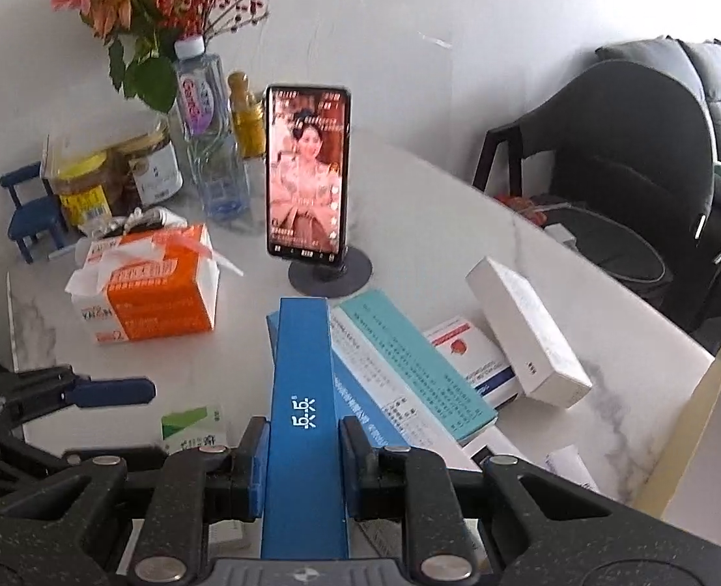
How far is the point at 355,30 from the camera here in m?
0.724

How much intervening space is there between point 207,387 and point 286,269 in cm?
16.5

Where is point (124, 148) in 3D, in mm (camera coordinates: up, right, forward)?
(187, -292, 546)

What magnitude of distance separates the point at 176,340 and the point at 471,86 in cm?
80.2

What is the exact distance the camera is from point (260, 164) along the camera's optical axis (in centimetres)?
59.5

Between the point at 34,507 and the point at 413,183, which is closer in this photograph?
the point at 34,507

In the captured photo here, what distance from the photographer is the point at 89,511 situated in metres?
0.063

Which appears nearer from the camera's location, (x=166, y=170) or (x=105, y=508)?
(x=105, y=508)

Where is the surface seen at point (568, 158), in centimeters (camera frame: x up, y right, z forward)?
(35.3, 55.4, 117.1)

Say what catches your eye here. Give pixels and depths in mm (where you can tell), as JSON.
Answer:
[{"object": "white marble tabletop", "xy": [431, 227], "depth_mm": 561}, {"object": "glass vase", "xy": [216, 175]}, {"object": "orange tissue pack", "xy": [154, 292], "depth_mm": 404}]

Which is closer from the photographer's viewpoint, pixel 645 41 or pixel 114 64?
pixel 114 64

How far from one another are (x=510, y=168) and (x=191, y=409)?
98.3 cm

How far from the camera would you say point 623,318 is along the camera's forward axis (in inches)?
17.53

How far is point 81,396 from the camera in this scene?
0.878 feet

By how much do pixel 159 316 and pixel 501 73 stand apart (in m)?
0.893

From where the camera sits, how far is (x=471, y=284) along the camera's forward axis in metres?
0.430

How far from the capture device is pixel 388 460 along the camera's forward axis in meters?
0.102

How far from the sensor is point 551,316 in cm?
45.1
